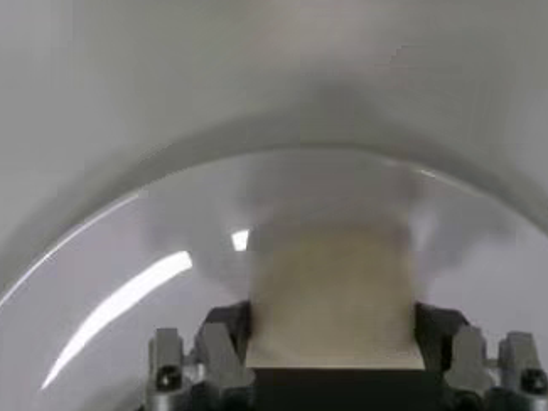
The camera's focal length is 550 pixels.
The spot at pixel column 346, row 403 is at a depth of 151 mm.
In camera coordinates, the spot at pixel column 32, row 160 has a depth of 250 mm.
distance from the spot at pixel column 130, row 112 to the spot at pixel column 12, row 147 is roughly 54 mm
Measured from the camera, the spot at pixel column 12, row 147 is 250 mm away.
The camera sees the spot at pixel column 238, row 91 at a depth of 254 mm.
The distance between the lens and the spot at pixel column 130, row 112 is 253 mm.
